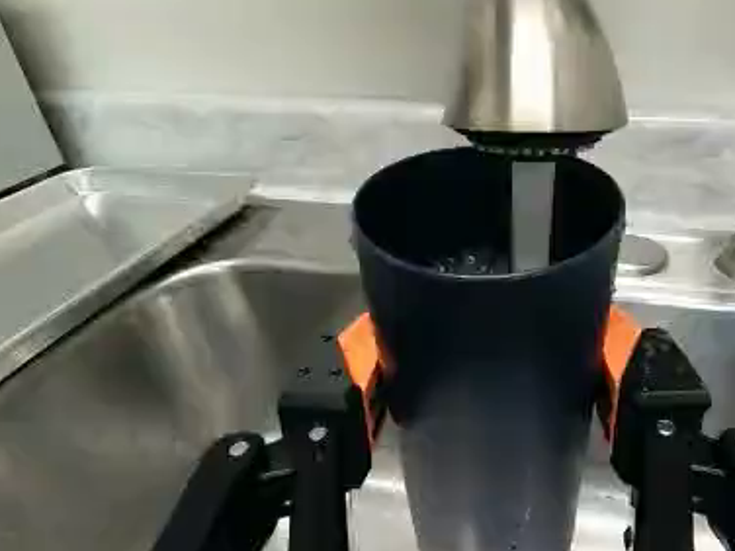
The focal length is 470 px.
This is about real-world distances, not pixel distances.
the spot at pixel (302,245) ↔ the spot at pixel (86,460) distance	206 mm
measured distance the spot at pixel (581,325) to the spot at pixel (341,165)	410 mm
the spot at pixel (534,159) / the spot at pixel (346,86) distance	381 mm
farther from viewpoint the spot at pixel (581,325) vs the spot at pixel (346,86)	the spot at pixel (346,86)
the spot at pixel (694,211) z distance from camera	354 mm
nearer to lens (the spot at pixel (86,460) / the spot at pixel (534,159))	the spot at pixel (534,159)
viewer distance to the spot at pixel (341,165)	482 mm
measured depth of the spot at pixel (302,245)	430 mm
